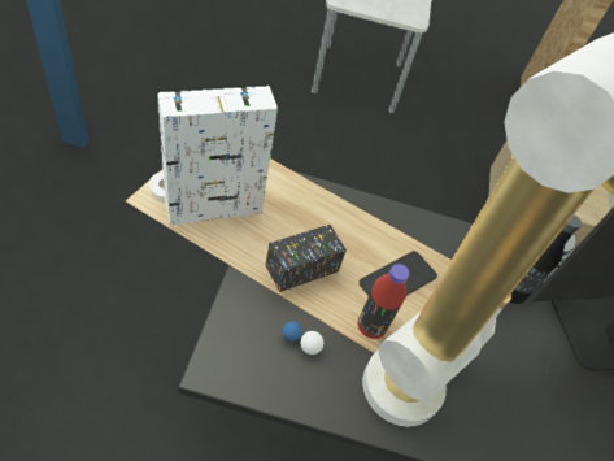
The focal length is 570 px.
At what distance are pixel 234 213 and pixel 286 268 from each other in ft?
0.66

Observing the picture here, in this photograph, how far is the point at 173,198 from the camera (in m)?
1.05

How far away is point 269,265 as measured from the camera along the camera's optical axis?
1.07 m

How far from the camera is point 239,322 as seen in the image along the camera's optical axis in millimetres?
1011

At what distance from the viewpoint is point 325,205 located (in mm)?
1209

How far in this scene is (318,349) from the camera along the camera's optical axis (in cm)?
97.4

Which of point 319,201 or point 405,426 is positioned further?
point 319,201

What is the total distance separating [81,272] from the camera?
1.96 m

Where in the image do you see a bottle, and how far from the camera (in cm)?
(383, 303), 93.8 cm

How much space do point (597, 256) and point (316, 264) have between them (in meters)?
0.46

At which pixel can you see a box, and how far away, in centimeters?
(304, 257), 102.6 centimeters

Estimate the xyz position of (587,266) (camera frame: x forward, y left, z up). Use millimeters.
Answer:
(896, -443, -58)

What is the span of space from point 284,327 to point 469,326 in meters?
0.36

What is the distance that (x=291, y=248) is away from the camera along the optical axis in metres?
1.03

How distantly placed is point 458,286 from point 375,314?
0.992 feet

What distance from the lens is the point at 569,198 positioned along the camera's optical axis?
0.54 meters

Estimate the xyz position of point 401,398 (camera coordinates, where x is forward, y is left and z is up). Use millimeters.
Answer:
(924, -155, -274)
